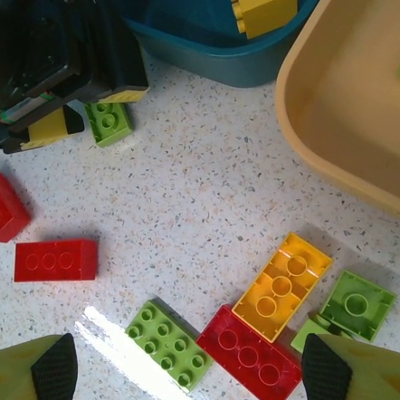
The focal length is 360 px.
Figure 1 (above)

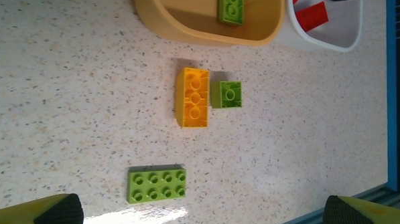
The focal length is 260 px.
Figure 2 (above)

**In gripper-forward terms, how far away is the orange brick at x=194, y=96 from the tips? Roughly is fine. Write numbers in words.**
Twenty centimetres

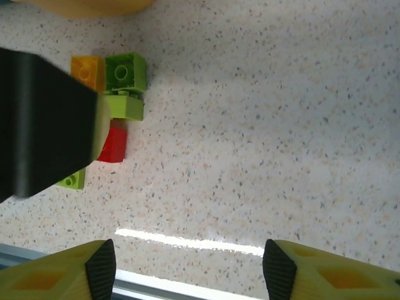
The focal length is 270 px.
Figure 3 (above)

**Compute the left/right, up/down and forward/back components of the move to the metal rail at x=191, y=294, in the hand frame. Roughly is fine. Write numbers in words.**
Zero centimetres right / fifteen centimetres down / nine centimetres forward

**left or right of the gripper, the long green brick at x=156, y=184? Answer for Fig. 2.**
Left

